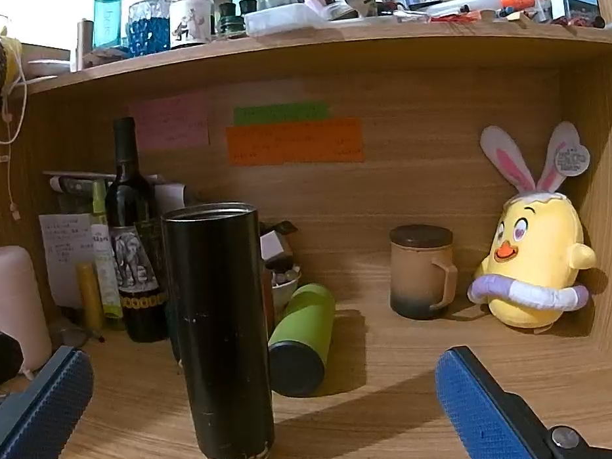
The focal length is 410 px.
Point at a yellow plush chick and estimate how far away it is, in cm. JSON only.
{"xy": [534, 253], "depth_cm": 40.5}
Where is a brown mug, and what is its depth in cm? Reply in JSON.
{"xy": [422, 271], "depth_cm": 50.1}
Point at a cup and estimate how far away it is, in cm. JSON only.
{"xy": [219, 337], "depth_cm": 25.1}
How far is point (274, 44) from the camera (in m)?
0.361
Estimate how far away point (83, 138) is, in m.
0.655
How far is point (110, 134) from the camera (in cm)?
67.2
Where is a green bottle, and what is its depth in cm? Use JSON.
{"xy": [301, 339], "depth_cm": 38.3}
